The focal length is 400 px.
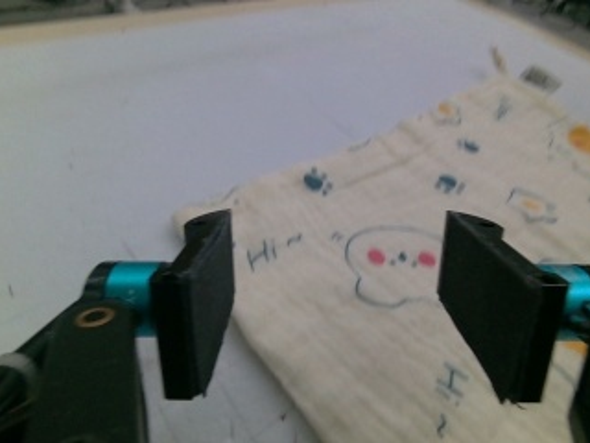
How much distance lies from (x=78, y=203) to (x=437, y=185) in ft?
0.62

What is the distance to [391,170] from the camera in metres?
0.23

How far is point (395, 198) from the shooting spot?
0.22 meters

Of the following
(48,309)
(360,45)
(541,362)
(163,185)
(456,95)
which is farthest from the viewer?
(360,45)

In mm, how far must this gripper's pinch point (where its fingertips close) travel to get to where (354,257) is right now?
73

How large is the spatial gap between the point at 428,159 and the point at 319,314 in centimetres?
13.6

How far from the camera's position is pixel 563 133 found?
0.30 meters

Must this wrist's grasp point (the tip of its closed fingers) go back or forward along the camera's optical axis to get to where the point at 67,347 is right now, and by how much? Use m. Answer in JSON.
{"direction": "back", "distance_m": 0.054}

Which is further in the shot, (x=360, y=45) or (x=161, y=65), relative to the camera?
(x=360, y=45)

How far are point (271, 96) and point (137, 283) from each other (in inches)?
8.40

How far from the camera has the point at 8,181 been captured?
0.18 metres

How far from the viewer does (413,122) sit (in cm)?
27.5

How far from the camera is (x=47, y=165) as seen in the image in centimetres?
19.3

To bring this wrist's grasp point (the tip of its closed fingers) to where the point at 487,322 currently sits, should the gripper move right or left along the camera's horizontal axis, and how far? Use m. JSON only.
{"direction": "right", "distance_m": 0.029}

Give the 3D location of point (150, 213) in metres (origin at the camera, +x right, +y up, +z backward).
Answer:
(-0.066, 0.004, -0.181)

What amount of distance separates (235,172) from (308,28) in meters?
0.21

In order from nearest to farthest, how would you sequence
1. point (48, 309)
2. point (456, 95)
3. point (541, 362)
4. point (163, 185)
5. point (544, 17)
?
point (541, 362) → point (48, 309) → point (163, 185) → point (456, 95) → point (544, 17)

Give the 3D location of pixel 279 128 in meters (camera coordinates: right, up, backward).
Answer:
(-0.009, 0.056, -0.242)

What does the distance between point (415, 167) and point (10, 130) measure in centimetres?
22.3

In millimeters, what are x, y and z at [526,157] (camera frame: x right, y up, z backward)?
(158, 43, -270)

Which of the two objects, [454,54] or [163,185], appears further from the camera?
[454,54]

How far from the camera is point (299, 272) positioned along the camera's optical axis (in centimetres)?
17.2

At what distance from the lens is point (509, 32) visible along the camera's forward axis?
1.476ft

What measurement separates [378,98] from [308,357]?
0.679ft

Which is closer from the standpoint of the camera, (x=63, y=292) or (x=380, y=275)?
(x=63, y=292)

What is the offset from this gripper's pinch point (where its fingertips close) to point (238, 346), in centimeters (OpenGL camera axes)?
(-3.2, -3.9, -3.3)

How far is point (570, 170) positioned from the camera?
268 mm
